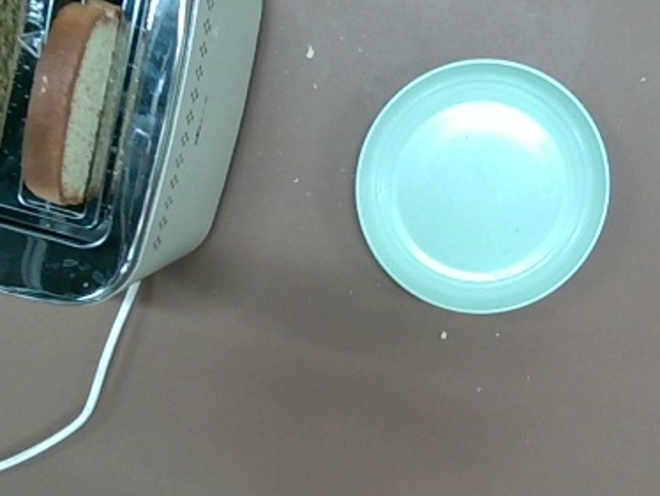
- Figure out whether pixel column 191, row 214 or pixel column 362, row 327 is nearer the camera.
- Pixel column 191, row 214 sits closer.
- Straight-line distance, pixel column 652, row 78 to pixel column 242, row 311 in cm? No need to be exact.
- 39 cm
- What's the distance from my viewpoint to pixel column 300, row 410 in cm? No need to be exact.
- Roughly 60 cm from the viewpoint.
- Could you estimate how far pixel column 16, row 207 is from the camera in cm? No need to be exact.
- 40 cm.
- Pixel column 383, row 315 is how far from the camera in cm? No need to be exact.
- Depth: 58 cm.
